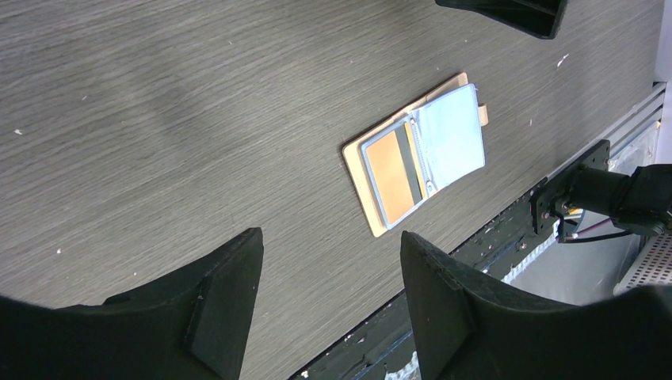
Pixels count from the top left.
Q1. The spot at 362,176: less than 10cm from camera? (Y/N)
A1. N

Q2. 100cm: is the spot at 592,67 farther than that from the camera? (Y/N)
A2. N

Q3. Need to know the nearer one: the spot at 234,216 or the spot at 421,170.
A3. the spot at 234,216

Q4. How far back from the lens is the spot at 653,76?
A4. around 58.8cm

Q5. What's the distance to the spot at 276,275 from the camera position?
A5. around 29.6cm

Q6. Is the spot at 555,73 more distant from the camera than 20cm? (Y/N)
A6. Y

